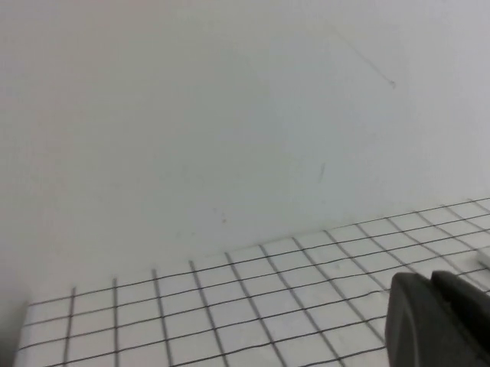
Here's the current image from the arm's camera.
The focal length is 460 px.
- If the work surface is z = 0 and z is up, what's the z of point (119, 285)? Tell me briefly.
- Measured up from the work surface, point (119, 285) is at 0.0 centimeters.
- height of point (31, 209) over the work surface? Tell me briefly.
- Point (31, 209) is 11.6 centimeters above the work surface.
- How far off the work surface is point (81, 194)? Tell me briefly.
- Measured up from the work surface, point (81, 194) is at 12.3 centimeters.
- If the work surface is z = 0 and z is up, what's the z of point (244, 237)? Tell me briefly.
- Point (244, 237) is 1.5 centimeters above the work surface.
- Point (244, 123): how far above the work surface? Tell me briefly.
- Point (244, 123) is 17.7 centimeters above the work surface.
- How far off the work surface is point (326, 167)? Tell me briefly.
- Measured up from the work surface, point (326, 167) is at 9.6 centimeters.
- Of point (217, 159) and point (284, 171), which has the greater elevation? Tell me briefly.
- Of point (217, 159) and point (284, 171), point (217, 159) is higher.
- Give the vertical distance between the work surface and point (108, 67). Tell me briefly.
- Measured up from the work surface, point (108, 67) is at 26.4 centimeters.
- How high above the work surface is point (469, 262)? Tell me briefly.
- Relative to the work surface, the height of point (469, 262) is 0.0 centimeters.
